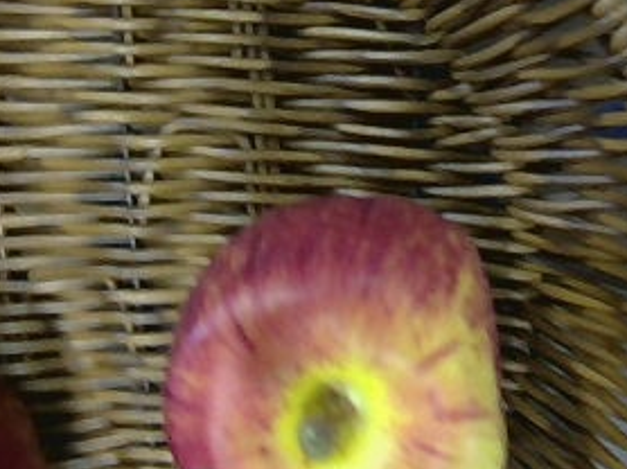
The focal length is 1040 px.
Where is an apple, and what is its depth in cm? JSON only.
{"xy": [330, 388], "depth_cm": 18.8}
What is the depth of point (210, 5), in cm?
22.0
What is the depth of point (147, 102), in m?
0.221
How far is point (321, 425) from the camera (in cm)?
18.9
